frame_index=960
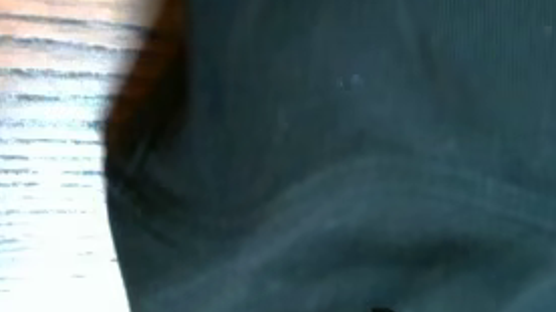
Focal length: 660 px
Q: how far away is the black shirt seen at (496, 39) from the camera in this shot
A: 0.151 meters
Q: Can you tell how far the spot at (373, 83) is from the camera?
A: 0.146 meters
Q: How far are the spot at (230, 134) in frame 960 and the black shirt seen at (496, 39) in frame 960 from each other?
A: 0.062 meters
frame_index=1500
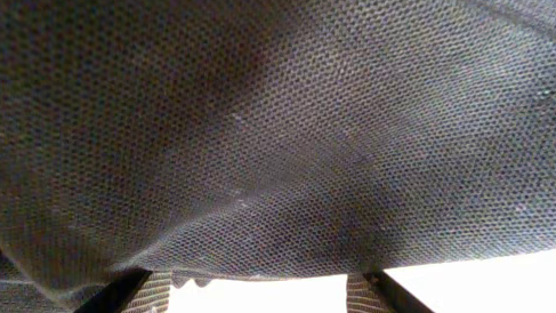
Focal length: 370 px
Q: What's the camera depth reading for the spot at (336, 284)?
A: 0.181 meters
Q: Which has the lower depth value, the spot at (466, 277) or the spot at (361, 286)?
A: the spot at (361, 286)
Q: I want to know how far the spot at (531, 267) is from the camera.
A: 0.220 meters
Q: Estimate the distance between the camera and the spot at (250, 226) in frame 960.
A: 0.158 meters
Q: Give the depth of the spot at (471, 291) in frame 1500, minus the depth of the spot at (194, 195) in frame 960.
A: 0.072 meters
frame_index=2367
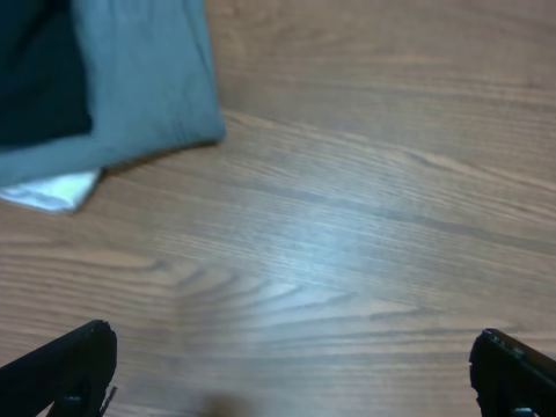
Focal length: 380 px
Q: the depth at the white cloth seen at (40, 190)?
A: 0.320 meters
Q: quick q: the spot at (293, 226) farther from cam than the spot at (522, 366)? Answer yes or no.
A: yes
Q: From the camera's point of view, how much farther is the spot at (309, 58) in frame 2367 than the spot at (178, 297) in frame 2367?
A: 0.070 meters
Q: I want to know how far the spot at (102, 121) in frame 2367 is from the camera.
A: 0.314 meters
